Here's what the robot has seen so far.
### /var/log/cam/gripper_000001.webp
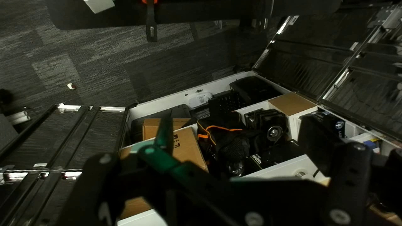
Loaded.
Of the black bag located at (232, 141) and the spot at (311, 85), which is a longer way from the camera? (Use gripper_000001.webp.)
The spot at (311, 85).

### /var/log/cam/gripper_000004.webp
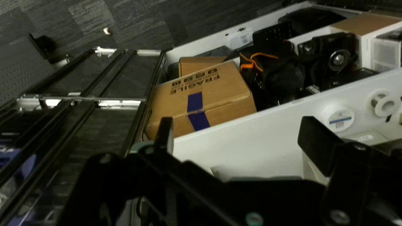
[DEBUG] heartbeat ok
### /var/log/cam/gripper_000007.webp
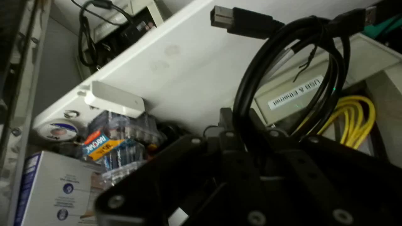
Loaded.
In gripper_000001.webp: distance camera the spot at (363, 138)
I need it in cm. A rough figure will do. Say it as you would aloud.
Seventy-five centimetres.

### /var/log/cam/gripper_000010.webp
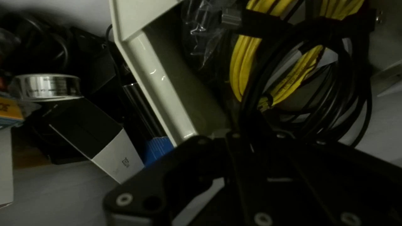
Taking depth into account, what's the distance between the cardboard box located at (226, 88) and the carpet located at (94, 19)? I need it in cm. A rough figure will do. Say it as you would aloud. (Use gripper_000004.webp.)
One hundred twelve centimetres.

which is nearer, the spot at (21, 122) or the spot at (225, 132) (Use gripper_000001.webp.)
The spot at (225, 132).

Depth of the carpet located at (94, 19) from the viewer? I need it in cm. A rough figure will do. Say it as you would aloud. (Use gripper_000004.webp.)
One hundred forty-one centimetres.

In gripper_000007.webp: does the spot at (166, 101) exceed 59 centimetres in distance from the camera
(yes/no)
No.

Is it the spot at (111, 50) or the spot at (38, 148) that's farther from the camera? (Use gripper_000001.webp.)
The spot at (111, 50).

